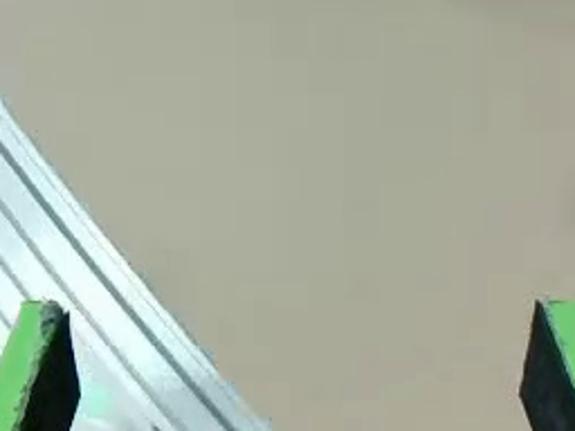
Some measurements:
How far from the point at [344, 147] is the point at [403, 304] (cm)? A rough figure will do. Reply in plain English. Measured point to point, the point at [403, 304] and the point at [344, 147] are 7 centimeters apart.
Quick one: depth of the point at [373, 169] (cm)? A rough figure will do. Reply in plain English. The range from the camera to the point at [373, 169] is 32 centimeters.
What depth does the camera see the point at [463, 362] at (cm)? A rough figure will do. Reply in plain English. The camera is separated from the point at [463, 362] by 32 centimeters.
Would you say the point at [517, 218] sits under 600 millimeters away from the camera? Yes
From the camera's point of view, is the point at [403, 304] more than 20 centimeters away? Yes
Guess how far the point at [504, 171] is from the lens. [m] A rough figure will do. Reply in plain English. The point at [504, 171] sits 0.30 meters from the camera.
